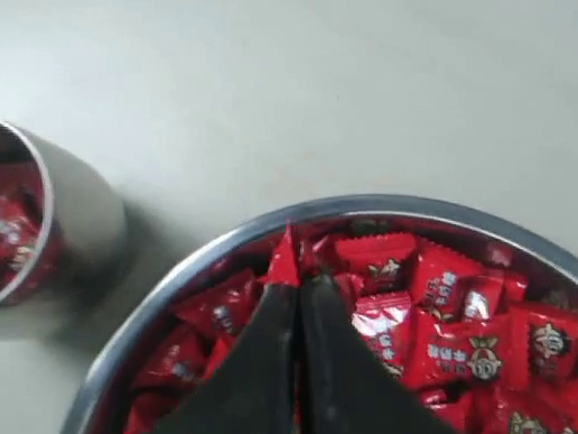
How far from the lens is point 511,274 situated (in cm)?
20.5

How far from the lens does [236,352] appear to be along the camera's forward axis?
0.290 feet

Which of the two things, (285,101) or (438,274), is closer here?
(438,274)

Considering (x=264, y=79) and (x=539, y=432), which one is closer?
(x=539, y=432)

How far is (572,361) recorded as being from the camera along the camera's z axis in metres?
0.200

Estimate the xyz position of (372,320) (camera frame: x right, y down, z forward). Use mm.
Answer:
(31, 38, 207)

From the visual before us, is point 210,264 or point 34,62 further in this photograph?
point 34,62

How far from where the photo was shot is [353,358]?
87mm

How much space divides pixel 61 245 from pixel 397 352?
0.121 m

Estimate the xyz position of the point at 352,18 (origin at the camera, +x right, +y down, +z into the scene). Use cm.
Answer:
(3.0, -9.4, 25.5)

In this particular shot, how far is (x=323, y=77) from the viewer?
9.88 inches

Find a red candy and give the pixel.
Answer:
(283,259)

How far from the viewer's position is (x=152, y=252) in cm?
24.3

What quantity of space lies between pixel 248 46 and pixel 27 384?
0.569ft

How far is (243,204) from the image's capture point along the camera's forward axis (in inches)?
9.56

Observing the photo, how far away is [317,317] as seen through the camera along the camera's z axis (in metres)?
0.099

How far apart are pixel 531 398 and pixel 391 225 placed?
0.246 feet

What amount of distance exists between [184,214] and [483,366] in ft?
0.441
